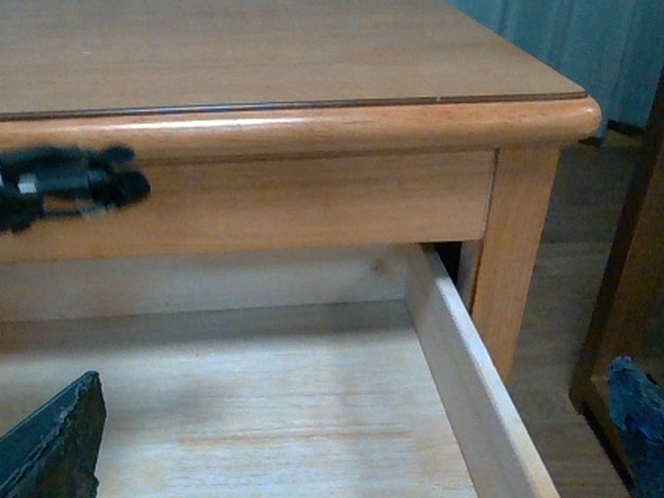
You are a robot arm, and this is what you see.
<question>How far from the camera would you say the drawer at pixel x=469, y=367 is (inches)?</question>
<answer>14.2</answer>
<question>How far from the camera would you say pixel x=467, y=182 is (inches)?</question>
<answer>14.5</answer>
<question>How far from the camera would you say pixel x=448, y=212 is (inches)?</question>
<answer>14.8</answer>
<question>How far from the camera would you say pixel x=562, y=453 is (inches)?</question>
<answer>32.1</answer>
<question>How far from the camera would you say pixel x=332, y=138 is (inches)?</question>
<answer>13.1</answer>
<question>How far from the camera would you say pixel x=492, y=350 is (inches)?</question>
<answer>17.4</answer>
